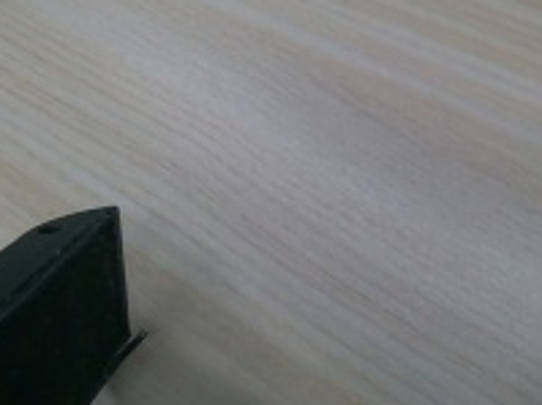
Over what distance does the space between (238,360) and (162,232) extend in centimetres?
2.8

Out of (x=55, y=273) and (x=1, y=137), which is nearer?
(x=55, y=273)

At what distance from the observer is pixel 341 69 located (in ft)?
0.405

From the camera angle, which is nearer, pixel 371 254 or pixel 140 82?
pixel 371 254

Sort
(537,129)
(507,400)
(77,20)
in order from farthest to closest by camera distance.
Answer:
(77,20)
(537,129)
(507,400)

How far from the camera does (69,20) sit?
0.137 meters

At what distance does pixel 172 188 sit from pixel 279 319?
0.033 metres

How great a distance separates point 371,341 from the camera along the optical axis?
99 mm

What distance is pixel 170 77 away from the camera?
0.127 metres

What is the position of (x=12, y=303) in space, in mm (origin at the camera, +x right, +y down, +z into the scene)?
(-26, 10, 65)

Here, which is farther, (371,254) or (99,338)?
(371,254)

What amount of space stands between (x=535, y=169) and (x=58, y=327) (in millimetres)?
86

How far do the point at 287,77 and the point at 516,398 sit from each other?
75 mm

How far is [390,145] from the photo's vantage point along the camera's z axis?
0.114 m

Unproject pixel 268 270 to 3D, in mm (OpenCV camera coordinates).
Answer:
(0, 12, 106)

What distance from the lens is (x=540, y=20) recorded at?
124mm

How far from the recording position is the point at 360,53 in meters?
0.125

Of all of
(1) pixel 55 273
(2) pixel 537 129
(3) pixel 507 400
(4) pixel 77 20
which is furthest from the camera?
(4) pixel 77 20

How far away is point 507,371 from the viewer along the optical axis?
0.094 meters

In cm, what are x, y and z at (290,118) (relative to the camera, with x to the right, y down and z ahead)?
(0.4, -1.7, 11.9)

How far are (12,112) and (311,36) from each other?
0.064m

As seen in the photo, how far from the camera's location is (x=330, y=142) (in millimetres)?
116

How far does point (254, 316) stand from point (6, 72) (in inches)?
3.03
